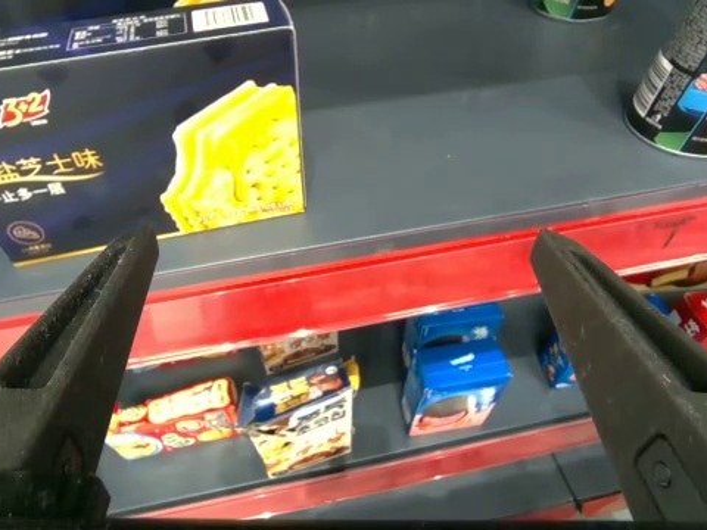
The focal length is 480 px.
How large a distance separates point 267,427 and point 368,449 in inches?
7.05

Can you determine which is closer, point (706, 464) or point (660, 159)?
point (706, 464)

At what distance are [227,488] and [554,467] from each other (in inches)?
25.79

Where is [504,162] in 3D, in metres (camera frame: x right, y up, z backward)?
(0.091, 0.062, -0.305)

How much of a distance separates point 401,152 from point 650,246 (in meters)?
0.154

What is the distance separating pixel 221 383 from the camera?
55.0 cm

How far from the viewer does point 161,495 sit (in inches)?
21.60

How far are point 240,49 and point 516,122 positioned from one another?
205 millimetres

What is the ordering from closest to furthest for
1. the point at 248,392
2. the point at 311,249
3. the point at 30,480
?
the point at 30,480
the point at 311,249
the point at 248,392

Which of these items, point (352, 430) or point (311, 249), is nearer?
point (311, 249)

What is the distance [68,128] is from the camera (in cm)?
19.8

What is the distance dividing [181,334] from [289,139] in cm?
12.0

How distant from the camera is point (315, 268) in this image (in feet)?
0.847

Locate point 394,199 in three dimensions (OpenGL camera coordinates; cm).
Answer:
(2.3, 3.8, -28.3)

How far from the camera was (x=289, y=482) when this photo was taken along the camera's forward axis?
56.6cm

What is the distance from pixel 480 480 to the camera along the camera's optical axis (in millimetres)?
894

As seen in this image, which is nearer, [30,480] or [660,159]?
[30,480]

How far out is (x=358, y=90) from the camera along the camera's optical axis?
351mm

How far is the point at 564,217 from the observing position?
0.934ft

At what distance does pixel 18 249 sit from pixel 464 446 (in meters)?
0.540

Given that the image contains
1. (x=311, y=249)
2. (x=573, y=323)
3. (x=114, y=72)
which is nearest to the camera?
(x=573, y=323)

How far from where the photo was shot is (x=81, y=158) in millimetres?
209

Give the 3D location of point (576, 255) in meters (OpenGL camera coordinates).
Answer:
(0.052, 0.002, -0.119)
